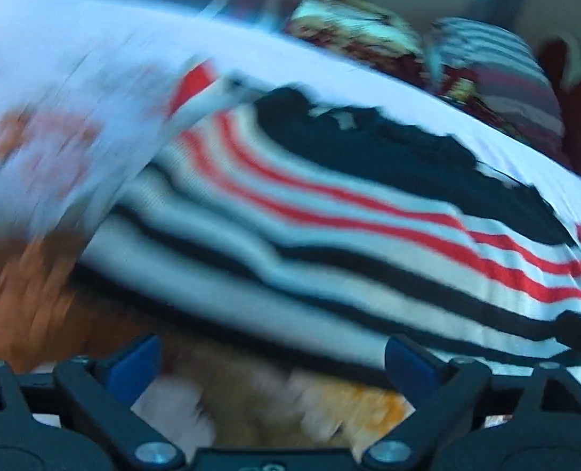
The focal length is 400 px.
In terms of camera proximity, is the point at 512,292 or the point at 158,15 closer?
the point at 512,292

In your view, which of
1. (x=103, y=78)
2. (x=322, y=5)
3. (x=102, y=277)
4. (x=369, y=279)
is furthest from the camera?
(x=322, y=5)

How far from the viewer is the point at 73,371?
8.5 centimetres

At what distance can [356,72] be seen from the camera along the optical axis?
1.630 ft

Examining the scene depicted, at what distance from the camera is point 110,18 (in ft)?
1.332

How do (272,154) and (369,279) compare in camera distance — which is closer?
(369,279)

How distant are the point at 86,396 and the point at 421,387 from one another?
0.304 feet

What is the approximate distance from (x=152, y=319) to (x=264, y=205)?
10.4 centimetres

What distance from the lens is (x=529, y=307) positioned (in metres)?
0.267

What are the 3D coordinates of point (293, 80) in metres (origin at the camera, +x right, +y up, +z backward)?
(0.005, 0.171, -0.416)

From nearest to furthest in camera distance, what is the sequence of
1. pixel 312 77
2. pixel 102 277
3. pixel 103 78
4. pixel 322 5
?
pixel 102 277 < pixel 103 78 < pixel 312 77 < pixel 322 5

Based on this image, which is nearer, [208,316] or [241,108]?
[208,316]

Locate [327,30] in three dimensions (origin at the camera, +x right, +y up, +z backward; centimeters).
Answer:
(12.2, 66.0, -115.3)

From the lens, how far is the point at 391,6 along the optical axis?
160.1 centimetres

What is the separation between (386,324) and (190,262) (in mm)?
116

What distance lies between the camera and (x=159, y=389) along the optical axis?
6.29 inches

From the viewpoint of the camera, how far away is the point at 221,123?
0.278 meters

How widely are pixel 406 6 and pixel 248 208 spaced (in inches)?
71.66

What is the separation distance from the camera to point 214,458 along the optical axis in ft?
0.192

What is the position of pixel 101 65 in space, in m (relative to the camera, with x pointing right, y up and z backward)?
(-0.180, 0.165, -0.325)

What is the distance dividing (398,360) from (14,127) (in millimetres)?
294

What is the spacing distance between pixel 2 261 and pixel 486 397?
0.723 feet

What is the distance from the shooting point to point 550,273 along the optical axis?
0.308m
